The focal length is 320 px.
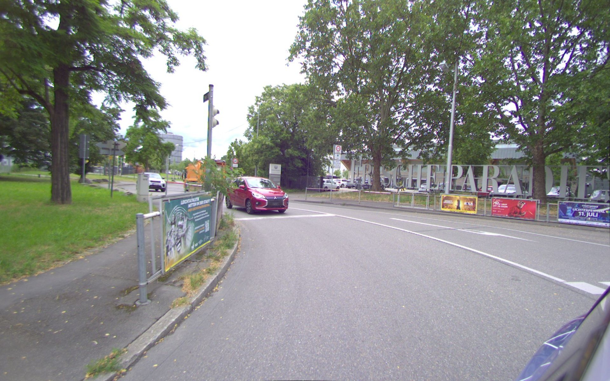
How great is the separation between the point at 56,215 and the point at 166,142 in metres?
56.9

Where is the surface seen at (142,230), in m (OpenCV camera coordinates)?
(-1.74, 0.47, 3.45)

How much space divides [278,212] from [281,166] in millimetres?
24042

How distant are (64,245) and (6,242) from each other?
765mm

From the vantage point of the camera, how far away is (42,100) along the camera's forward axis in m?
9.84

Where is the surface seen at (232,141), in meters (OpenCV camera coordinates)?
(-10.93, -7.00, 50.26)

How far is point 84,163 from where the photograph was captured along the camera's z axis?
4145 cm

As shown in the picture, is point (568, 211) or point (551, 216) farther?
point (551, 216)

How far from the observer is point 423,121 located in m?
27.8

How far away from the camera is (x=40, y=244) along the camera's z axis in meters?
5.01

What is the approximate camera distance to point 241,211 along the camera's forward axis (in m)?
13.0

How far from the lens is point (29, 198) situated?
33.6 ft

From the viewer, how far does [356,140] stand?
938 inches

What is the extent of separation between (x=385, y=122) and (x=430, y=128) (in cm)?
694

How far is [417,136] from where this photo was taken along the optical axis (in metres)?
27.5

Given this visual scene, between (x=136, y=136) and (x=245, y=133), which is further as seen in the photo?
(x=136, y=136)

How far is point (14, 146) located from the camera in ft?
76.9

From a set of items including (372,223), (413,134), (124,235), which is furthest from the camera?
(413,134)

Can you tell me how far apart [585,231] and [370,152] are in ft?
60.2

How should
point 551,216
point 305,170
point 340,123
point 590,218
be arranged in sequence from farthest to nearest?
point 305,170 → point 340,123 → point 551,216 → point 590,218

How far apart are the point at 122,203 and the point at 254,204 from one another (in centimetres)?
469

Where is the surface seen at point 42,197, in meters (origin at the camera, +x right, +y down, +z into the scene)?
(-8.76, 0.34, 10.68)

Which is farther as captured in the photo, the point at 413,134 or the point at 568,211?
the point at 413,134
